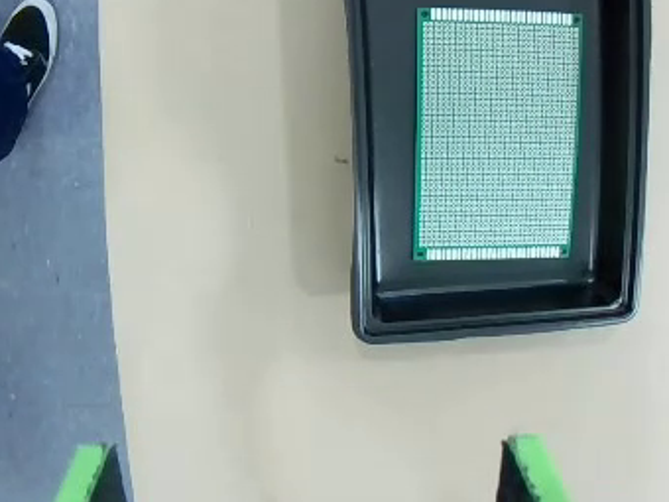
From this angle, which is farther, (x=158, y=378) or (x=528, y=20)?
(x=158, y=378)

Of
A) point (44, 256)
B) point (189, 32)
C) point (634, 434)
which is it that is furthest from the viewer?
point (44, 256)

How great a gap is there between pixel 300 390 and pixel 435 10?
0.654 feet

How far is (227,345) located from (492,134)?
166 mm

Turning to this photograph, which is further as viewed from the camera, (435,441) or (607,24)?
(435,441)

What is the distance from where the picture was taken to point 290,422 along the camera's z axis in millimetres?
367

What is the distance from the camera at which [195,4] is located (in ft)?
0.997

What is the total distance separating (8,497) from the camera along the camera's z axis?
1413mm

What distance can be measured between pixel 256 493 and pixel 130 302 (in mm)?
129

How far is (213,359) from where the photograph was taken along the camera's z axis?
354mm

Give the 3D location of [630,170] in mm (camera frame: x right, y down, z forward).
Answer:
(136, -36, 305)

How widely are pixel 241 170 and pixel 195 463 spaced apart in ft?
0.537

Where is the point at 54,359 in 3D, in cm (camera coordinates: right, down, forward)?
(-55.1, 21.5, 131.3)

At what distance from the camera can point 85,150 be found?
1194 millimetres

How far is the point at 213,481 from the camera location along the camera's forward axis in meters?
0.376

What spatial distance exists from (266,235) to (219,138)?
0.051 meters

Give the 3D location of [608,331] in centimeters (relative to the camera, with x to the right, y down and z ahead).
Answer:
(14.8, 4.4, 36.1)

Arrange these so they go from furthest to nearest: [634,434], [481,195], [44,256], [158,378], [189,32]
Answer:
[44,256] > [634,434] > [158,378] > [481,195] > [189,32]

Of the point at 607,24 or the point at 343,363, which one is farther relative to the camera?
the point at 343,363

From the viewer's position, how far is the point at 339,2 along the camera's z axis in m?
0.307

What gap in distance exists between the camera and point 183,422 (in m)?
0.364

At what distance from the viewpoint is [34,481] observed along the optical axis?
4.591 feet

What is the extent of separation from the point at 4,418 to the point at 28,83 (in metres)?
0.712
